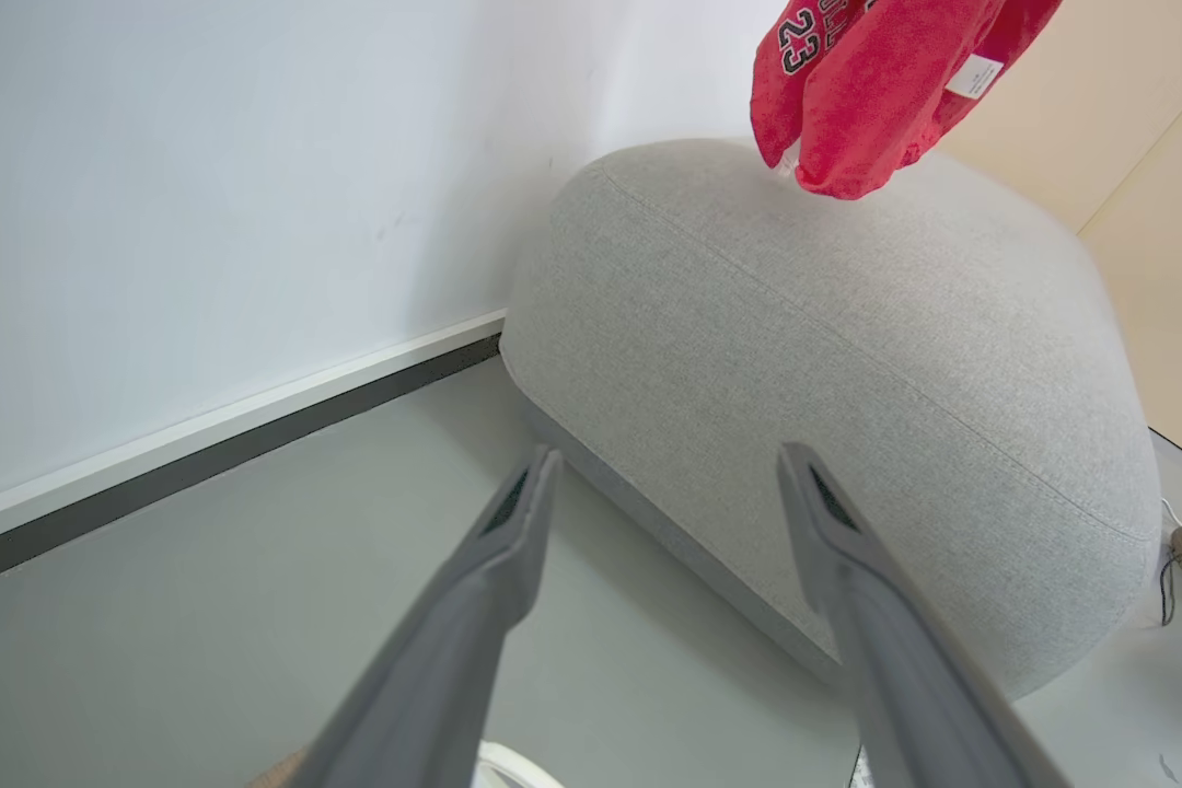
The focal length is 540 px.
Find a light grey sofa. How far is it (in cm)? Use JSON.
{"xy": [829, 361], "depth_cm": 37.8}
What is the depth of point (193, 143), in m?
0.318
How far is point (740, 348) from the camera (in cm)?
39.7
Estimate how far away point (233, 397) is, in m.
0.452
